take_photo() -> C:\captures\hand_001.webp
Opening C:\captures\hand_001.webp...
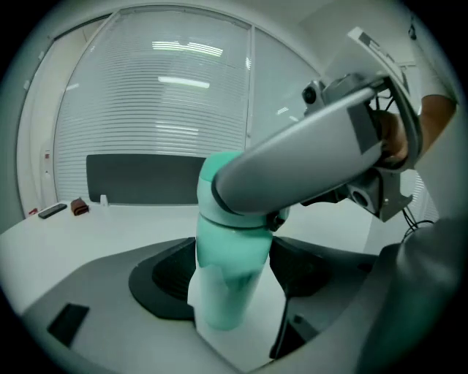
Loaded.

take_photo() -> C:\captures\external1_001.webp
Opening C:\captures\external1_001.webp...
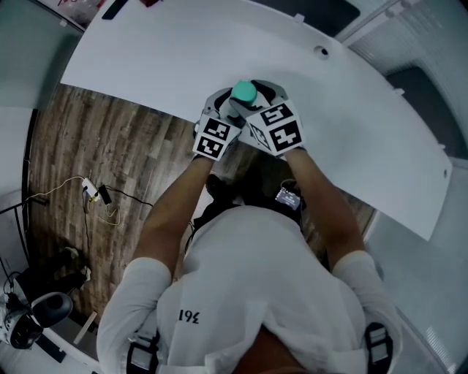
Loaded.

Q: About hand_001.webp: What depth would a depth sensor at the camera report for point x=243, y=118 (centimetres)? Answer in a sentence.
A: It's 61.9 centimetres away.
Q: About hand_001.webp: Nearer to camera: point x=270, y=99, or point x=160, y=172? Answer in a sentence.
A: The closer one is point x=160, y=172.
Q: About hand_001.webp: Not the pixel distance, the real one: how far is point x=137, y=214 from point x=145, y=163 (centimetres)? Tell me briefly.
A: Roughly 23.2 centimetres.
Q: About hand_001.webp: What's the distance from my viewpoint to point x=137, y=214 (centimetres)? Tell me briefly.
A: Close to 38.0 centimetres.
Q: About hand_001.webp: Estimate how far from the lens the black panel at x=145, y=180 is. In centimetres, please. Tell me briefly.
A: Maybe 44.7 centimetres.
